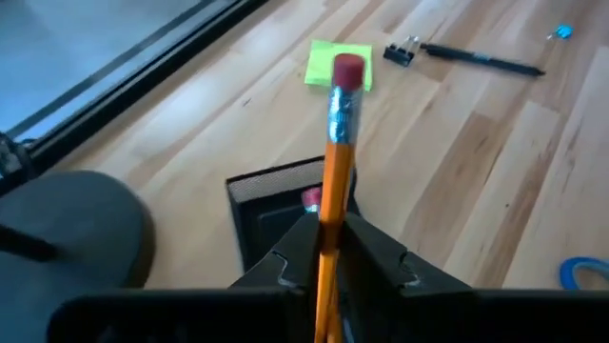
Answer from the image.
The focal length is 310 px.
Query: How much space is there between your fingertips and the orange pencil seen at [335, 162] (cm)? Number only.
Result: 3.5
